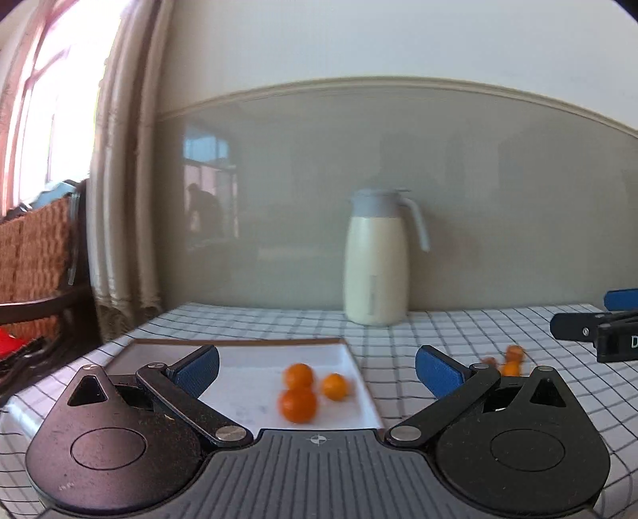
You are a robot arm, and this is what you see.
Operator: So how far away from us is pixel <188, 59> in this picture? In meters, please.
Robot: approx. 0.671 meters
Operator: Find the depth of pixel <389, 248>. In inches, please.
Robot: approx. 22.1 inches
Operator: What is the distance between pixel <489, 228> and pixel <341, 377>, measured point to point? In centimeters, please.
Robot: approx. 52.2 centimeters
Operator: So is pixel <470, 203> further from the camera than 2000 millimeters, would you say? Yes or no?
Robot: no
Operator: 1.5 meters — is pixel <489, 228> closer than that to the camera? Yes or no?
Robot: yes
